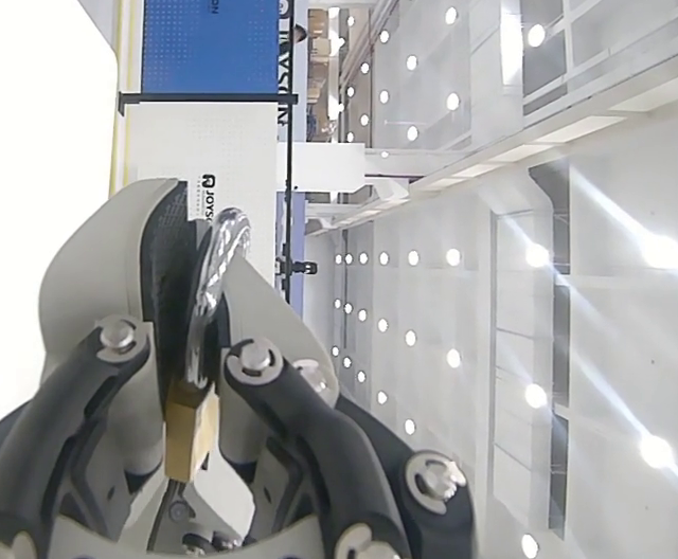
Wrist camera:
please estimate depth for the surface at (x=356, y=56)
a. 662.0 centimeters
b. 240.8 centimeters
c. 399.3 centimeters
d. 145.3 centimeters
a. 662.0 centimeters
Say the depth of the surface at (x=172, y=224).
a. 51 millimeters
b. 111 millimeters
b. 111 millimeters
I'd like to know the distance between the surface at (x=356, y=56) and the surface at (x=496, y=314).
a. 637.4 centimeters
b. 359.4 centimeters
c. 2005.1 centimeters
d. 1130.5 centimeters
b. 359.4 centimeters
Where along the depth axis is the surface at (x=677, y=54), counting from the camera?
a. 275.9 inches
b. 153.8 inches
b. 153.8 inches
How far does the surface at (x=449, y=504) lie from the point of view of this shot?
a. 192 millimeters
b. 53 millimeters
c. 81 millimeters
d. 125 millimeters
c. 81 millimeters
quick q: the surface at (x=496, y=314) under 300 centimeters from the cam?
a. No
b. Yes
a. No
